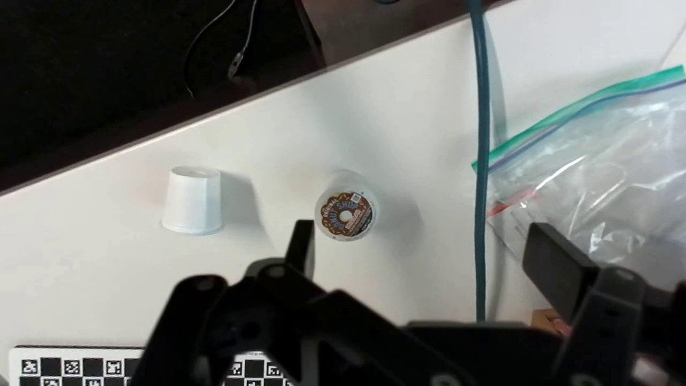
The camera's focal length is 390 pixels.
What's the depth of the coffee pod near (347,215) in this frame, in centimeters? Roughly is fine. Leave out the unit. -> 29
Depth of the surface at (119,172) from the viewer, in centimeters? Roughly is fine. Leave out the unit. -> 32
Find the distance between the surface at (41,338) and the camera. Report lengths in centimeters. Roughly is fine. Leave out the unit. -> 39
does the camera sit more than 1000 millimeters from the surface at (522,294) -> no
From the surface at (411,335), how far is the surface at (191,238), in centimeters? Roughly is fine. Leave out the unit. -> 31
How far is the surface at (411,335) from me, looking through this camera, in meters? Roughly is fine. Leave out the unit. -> 0.08
